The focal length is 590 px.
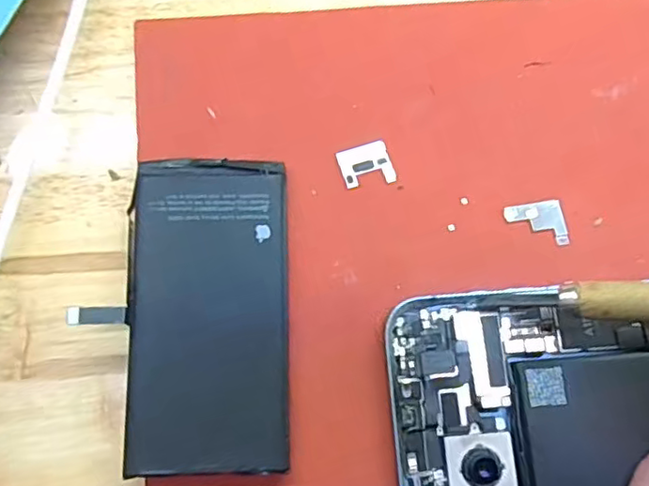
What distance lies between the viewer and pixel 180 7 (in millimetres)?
224

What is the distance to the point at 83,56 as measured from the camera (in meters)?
0.219

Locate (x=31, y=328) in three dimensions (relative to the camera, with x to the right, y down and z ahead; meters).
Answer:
(-0.097, 0.028, 0.196)

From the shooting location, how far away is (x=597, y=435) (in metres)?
0.180

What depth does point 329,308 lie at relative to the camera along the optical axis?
191 millimetres

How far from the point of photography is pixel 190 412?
0.180 metres

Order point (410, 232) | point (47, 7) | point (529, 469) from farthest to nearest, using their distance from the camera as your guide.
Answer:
1. point (47, 7)
2. point (410, 232)
3. point (529, 469)

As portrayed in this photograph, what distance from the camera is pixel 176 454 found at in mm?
177

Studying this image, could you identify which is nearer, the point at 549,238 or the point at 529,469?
the point at 529,469

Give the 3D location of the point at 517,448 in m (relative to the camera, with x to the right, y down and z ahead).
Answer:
(0.058, 0.062, 0.179)

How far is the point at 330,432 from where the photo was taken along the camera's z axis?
0.183 m

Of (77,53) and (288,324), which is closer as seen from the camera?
(288,324)

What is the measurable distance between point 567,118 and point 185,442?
6.63 inches

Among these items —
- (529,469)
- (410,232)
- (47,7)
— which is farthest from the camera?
(47,7)

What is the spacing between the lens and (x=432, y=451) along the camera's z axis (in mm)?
178

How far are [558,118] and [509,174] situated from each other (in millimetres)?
29

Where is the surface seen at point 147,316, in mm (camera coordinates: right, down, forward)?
(-55, 23, 186)

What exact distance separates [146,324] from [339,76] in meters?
0.107

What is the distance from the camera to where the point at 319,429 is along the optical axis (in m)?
0.183

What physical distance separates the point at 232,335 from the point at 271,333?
1.2cm

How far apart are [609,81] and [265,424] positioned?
0.554 feet

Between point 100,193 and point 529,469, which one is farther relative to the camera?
point 100,193
